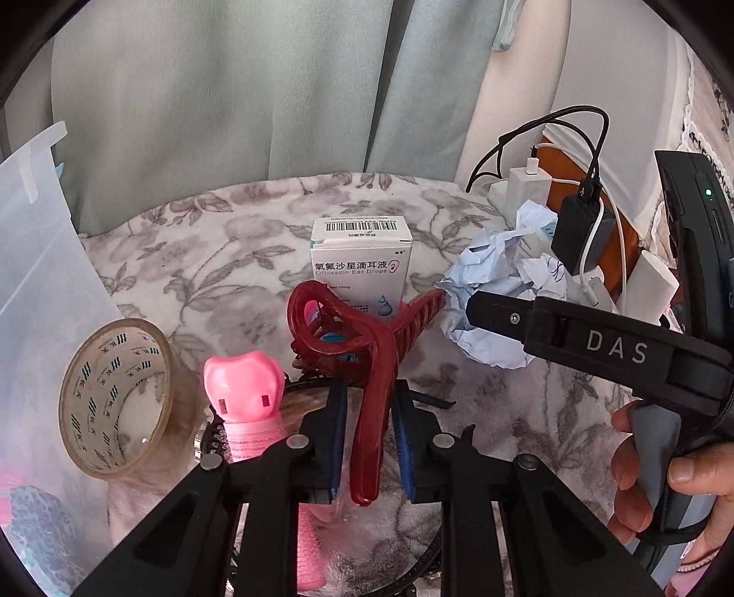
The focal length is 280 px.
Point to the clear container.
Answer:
[41, 276]

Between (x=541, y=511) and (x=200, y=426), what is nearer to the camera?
(x=541, y=511)

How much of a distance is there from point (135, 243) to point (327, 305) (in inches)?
10.50

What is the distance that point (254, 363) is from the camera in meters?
0.087

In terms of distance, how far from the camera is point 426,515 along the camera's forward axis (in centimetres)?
11.1

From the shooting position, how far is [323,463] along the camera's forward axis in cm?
7.1

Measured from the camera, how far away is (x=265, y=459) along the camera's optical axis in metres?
0.069

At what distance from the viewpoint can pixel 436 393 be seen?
154mm

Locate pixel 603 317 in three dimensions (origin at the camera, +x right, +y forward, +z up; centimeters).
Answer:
(7.6, 6.6, 0.0)

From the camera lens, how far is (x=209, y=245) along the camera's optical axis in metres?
0.223

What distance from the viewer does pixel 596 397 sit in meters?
0.152

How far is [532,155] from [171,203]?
38.8 cm

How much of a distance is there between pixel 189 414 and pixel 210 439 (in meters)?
0.017

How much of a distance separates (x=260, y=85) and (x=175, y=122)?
0.093 meters

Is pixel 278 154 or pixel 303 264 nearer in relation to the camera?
pixel 303 264

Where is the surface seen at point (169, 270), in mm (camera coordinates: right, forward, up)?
(-172, 202, 40)

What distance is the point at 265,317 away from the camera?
0.180 meters

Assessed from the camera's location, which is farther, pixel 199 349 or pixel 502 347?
pixel 199 349

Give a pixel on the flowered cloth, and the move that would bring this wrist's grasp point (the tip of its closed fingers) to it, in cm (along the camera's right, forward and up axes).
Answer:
(216, 276), offset (-11.8, 7.0, 6.6)
